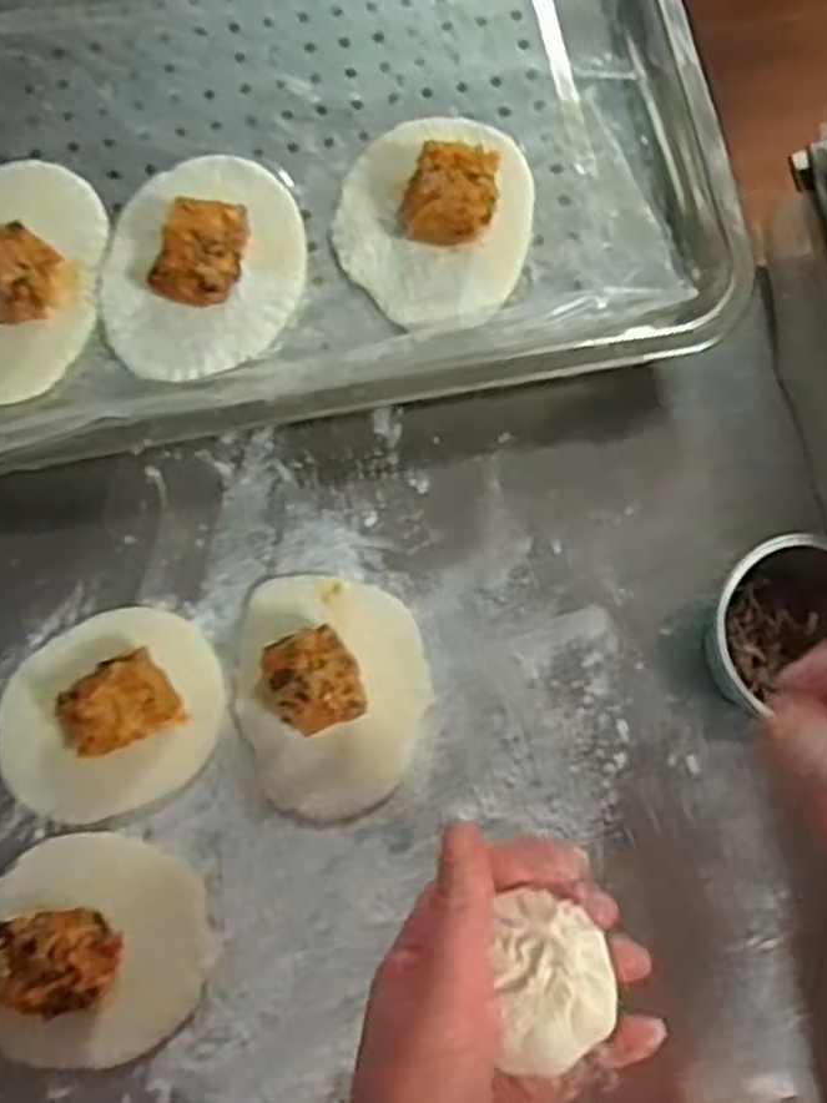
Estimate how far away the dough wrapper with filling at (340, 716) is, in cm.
42.4
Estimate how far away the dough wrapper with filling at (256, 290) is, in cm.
43.7
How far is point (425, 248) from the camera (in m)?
0.424
